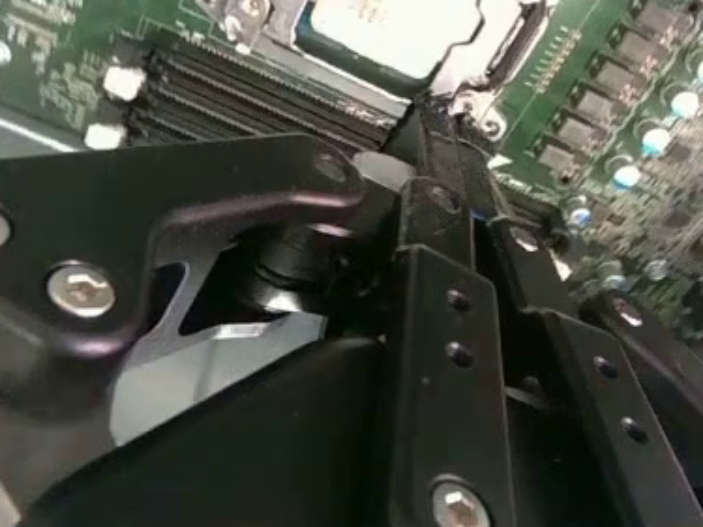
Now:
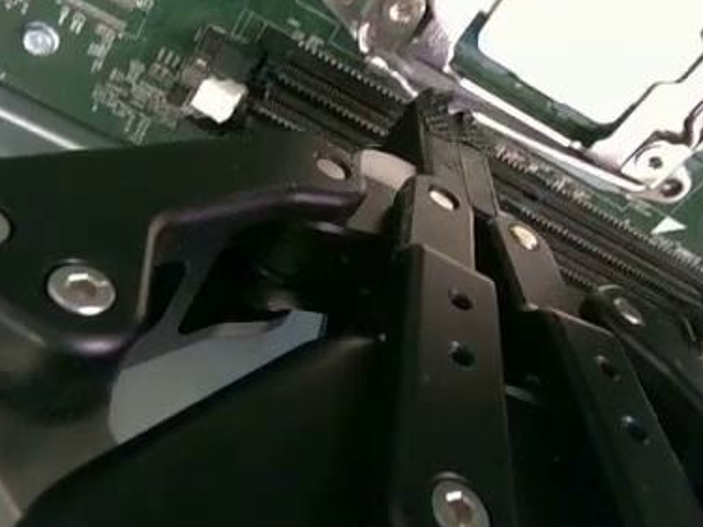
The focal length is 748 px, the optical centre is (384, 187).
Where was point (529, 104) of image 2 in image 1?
[365, 71]
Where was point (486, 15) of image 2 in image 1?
[313, 3]
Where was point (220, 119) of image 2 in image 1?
[128, 98]
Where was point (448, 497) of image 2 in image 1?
on the gripper
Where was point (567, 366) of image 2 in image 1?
on the gripper
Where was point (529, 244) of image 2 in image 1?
on the gripper
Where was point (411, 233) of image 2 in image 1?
on the gripper
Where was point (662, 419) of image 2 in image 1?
on the gripper
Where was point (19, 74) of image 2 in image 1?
out of view
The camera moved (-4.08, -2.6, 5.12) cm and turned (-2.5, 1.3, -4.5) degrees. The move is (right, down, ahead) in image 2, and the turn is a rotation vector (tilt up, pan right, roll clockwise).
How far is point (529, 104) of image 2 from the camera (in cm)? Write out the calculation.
Same point in image 1: (365, 71)
Lens distortion: small
Corrected for the turn = (365, 71) rotated by (2.5, -1.3, 4.5) degrees = (358, 35)
Disparity in x = 358 - 529 = -171 px
Pixels from centre = 358 - 384 = -26 px
Depth = (focal length * move right - pixels from centre * move ahead) / disparity = (748 * (-4.08) - (-26) * 5.12) / (-171) = (-3051.84 - (-133.12)) / (-171) = -2918.72 / (-171) = 17.1 cm
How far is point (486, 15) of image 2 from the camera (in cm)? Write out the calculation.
Same point in image 1: (313, 3)
Lens distortion: small
Corrected for the turn = (313, 3) rotated by (2.5, -1.3, 4.5) degrees = (311, -38)
Disparity in x = 311 - 486 = -175 px
Pixels from centre = 311 - 384 = -73 px
Depth = (focal length * move right - pixels from centre * move ahead) / disparity = (748 * (-4.08) - (-73) * 5.12) / (-175) = (-3051.84 - (-373.76)) / (-175) = -2678.08 / (-175) = 15.3 cm
